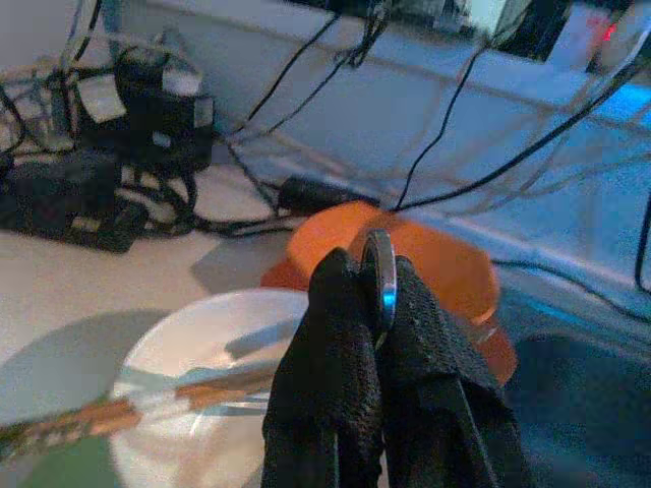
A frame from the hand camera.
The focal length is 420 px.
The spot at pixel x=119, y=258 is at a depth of 39 cm.
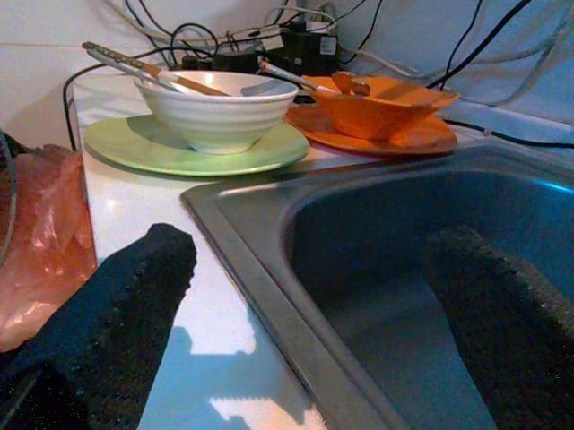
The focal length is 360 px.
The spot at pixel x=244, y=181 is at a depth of 32 cm.
